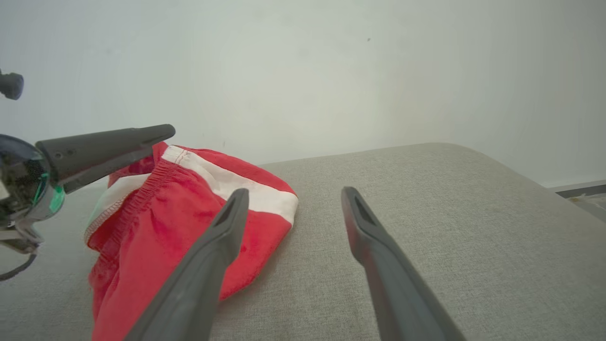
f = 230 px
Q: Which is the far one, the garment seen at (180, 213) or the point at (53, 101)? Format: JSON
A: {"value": "point at (53, 101)"}
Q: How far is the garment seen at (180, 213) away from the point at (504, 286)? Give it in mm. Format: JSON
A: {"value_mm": 259}
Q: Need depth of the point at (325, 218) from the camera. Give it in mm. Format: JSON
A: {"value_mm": 265}
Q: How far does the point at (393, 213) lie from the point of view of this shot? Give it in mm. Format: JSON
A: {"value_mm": 261}
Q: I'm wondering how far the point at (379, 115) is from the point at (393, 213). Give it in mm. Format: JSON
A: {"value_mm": 353}
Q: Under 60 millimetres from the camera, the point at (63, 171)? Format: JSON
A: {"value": false}
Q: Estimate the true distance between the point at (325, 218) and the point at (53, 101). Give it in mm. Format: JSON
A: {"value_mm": 679}
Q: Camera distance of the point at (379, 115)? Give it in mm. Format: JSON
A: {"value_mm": 552}
